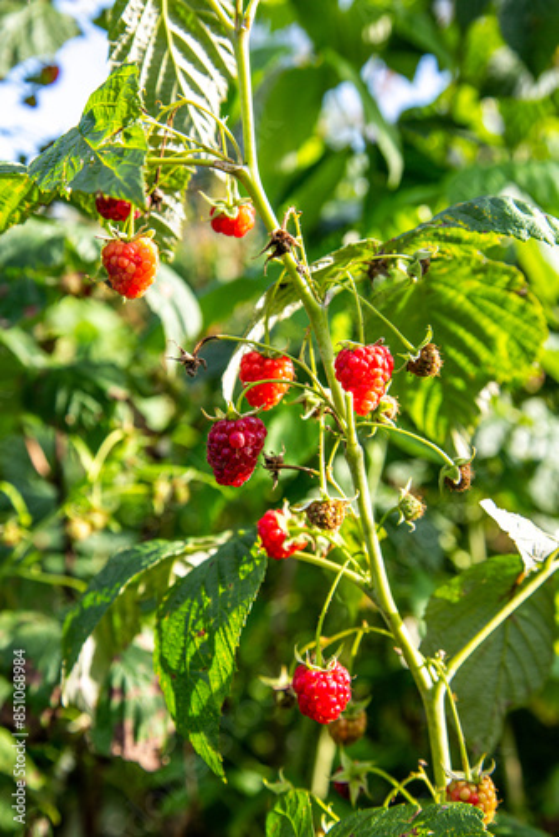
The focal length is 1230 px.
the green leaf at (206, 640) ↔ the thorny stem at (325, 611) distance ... 4.0 centimetres.
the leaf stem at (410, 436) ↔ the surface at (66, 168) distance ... 12.4 centimetres.
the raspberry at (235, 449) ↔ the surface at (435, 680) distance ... 9.4 centimetres.
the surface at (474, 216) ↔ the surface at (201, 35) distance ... 12.3 centimetres.
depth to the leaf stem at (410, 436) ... 35.7 centimetres.
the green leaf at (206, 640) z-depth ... 38.6 centimetres.
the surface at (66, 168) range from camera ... 34.1 centimetres.
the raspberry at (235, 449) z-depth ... 36.7 centimetres.
